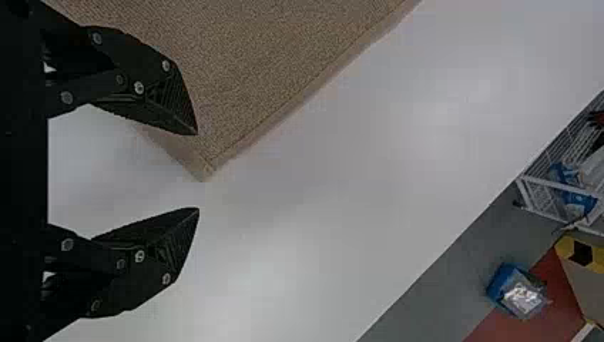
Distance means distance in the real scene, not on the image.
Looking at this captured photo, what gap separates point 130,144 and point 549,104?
1.390 feet

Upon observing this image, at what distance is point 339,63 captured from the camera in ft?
0.845

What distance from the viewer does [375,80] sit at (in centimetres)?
27.2

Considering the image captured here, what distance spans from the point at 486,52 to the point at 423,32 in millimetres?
78

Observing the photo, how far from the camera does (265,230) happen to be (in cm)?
26.2

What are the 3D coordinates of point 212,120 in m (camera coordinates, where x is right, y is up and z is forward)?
(-0.070, 0.037, 0.232)

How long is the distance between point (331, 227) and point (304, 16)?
7.07 inches

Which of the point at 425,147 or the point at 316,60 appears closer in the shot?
the point at 316,60

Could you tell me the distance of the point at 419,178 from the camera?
1.006 ft

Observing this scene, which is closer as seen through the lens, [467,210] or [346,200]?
[346,200]

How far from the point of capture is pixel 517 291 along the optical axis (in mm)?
1571

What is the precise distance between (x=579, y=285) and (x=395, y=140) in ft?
7.548

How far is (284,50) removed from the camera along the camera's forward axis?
0.240m

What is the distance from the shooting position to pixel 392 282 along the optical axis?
31.8cm

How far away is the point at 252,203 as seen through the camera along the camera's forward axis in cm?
25.5

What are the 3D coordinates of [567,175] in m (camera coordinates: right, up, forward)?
(1.127, -0.027, 1.323)

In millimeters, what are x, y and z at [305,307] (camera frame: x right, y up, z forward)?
(-1, -129, 289)

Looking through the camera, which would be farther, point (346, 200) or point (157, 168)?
point (346, 200)

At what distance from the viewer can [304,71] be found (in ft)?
0.815

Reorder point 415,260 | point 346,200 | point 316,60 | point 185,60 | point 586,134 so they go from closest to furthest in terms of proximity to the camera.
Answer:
1. point 185,60
2. point 316,60
3. point 346,200
4. point 415,260
5. point 586,134

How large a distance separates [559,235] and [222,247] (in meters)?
2.155

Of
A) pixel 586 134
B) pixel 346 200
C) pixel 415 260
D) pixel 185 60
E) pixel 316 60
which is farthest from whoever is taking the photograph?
pixel 586 134

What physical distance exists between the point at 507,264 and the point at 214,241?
187.2 cm
